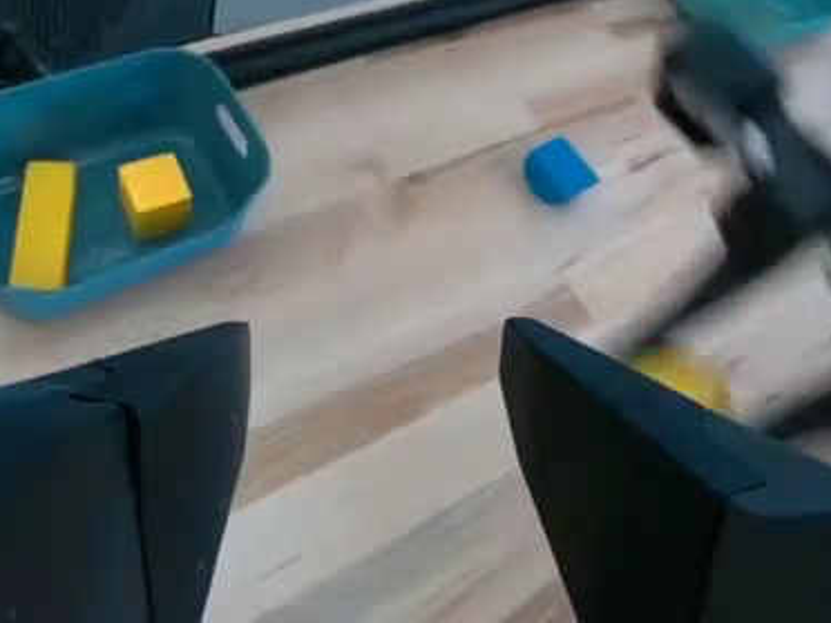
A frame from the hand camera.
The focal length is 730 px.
Question: Judged from the camera's view, is the sentence 'the small blue block at (x=561, y=177) is not on the gripper's left' false or true?
Answer: True

Question: If horizontal pixel positions are counted from the image's left edge, is the small blue block at (x=561, y=177)'s value larger or smaller than the gripper's?
Answer: Larger

